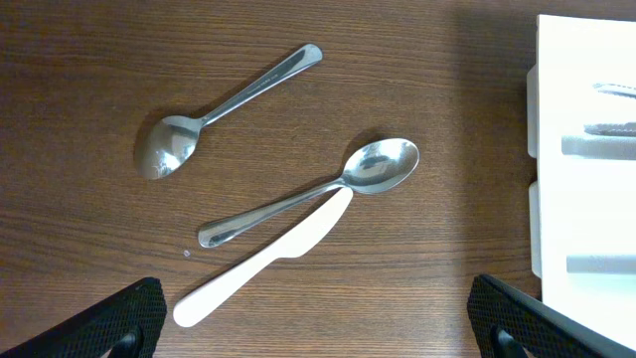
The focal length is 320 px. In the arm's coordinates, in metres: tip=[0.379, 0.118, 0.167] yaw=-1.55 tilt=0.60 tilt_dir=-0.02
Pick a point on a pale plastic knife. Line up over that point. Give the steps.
Pale plastic knife: at (197, 304)
Going straight down, the gripper lands at: (311, 249)
Offset right in the image: about -0.092 m
Offset up in the image: about -0.046 m
Image right, in the arm's axes = (cos(yaw), sin(yaw)) = (cos(-1.55), sin(-1.55)) = (0.021, -1.000)
Image up, in the arm's axes = (-sin(yaw), cos(yaw)) = (1.000, 0.021)
Move = offset right * image right + offset up * image up = -0.092 * (0.021, -1.000) + (-0.046) * (1.000, 0.021) = (-0.048, 0.091) m
Target = tip + move = (0.379, 0.118) + (-0.048, 0.091) = (0.331, 0.209) m
Length of the move = sqrt((-0.048)^2 + 0.091^2) = 0.103 m
Already lined up (within 0.02 m)? 0.103 >= 0.02, so no
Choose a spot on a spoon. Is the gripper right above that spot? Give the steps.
Spoon: at (383, 162)
Going straight down, the gripper lands at: (311, 249)
Offset right in the image: about 0.061 m
Offset up in the image: about 0.074 m
Image right, in the arm's axes = (cos(yaw), sin(yaw)) = (cos(-1.55), sin(-1.55)) = (0.021, -1.000)
Image up, in the arm's axes = (-sin(yaw), cos(yaw)) = (1.000, 0.021)
Move = offset right * image right + offset up * image up = 0.061 * (0.021, -1.000) + 0.074 * (1.000, 0.021) = (0.075, -0.059) m
Target = tip + move = (0.379, 0.118) + (0.075, -0.059) = (0.454, 0.059) m
Length of the move = sqrt(0.075^2 + (-0.059)^2) = 0.095 m
Lined up (within 0.02 m)? 0.095 >= 0.02, so no
